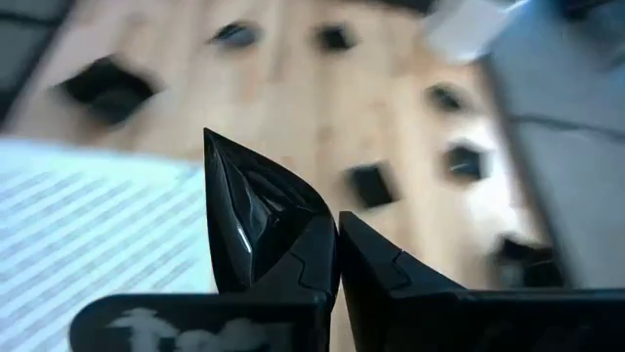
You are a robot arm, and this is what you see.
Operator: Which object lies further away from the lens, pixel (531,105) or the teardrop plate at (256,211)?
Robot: pixel (531,105)
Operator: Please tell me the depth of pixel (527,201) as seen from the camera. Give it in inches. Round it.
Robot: 20 in
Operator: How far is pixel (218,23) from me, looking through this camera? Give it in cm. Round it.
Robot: 52 cm
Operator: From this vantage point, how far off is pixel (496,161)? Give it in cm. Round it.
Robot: 53 cm
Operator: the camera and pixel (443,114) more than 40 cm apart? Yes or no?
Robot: yes
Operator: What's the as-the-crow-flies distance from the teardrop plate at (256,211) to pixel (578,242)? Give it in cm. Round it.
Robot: 219 cm
